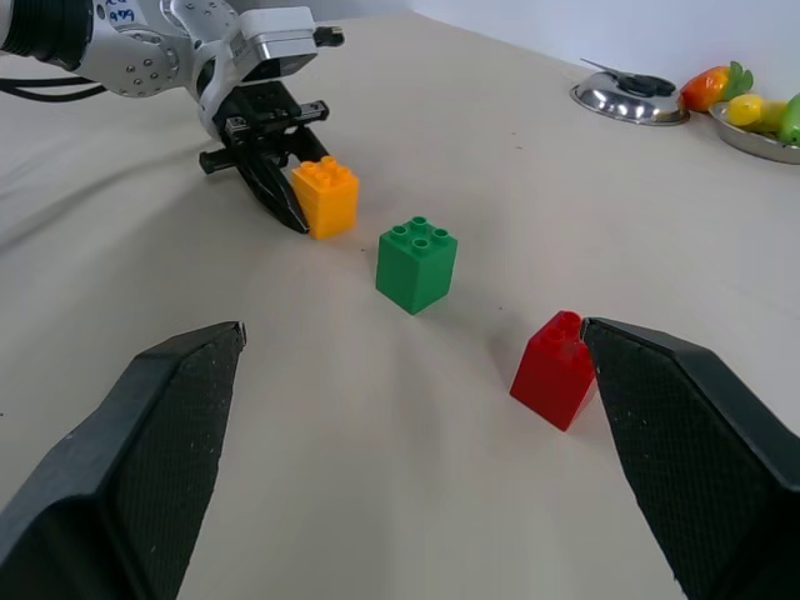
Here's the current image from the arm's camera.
Operator: If a pointer moved straight across the picture from right to left, would it pass the red cube at 554,384 before the green cube at 415,250?
Robot: yes
Operator: If the image were spun a whole turn in its own plane, would the green cube at 415,250 lie to the right or left of the red cube at 554,384?
Robot: left
